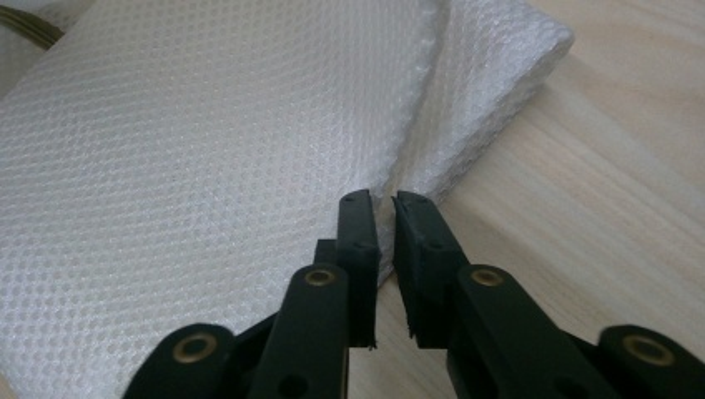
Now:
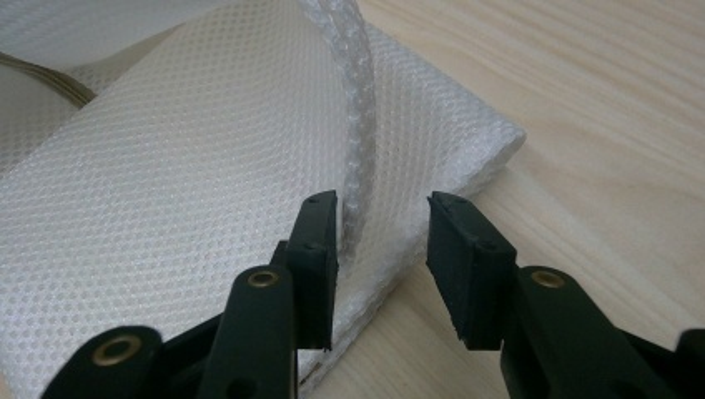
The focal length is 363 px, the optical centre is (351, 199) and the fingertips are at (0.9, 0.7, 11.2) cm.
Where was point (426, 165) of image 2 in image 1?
[445, 89]
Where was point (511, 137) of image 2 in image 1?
[551, 41]
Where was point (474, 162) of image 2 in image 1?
[503, 80]
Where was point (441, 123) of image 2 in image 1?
[462, 35]
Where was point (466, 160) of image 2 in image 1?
[493, 79]
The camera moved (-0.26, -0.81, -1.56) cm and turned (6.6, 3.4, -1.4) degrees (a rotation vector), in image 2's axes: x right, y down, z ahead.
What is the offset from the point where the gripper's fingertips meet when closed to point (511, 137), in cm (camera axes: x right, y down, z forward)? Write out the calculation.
In image 1: (551, 41)
Lens distortion: small
Without the rotation = (551, 41) rotated by (-6.6, -3.4, 1.4) degrees = (519, 97)
Shift in y = 97 - 137 = -40 px
Pixels from centre = 97 - 199 = -102 px
Depth = (focal length · move down - pixels from centre · move ahead) / shift = (363 · (-0.81) - (-102) · (-1.56)) / (-40) = (-294.03 - 159.12) / (-40) = -453.15 / (-40) = 11.3 cm
Right of the camera = (x - centre x) · depth / focal length = (511 - 351) · 11.3 / 363 = 5.0 cm
Down from the camera = (y - centre y) · depth / focal length = (137 - 199) · 11.3 / 363 = -1.9 cm
Offset = (right, down, depth) - fingertips = (5.0, -1.9, 11.3) - (0.9, 0.7, 11.2) = (4.1, -2.6, 0.1) cm
If I closed now, would that point be between the fingertips? no
